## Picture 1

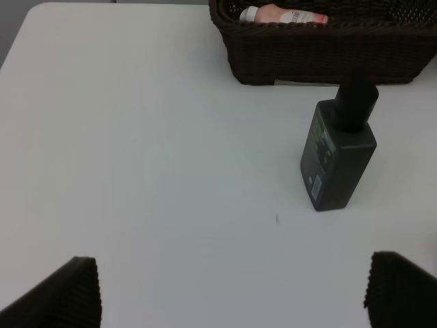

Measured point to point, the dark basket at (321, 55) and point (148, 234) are twenty-nine centimetres apart.
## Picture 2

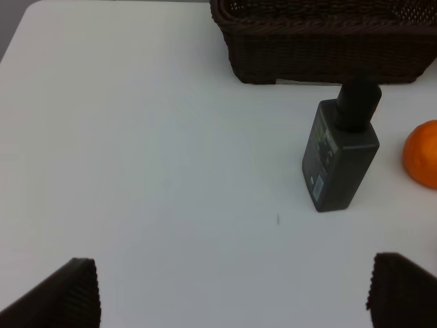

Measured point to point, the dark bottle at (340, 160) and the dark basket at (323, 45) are eighteen centimetres apart.
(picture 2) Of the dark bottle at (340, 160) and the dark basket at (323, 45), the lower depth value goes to the dark bottle.
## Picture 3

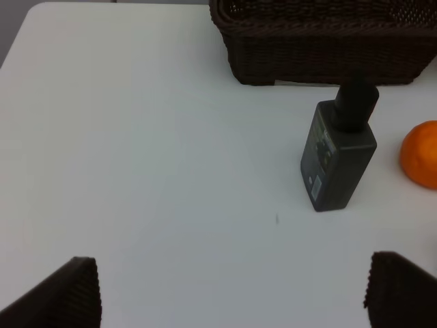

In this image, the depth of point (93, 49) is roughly sixty-one centimetres.
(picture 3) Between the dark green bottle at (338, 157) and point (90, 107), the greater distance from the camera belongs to point (90, 107).
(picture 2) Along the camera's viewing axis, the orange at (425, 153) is forty-three centimetres out.
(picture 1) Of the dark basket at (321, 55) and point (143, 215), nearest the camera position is point (143, 215).
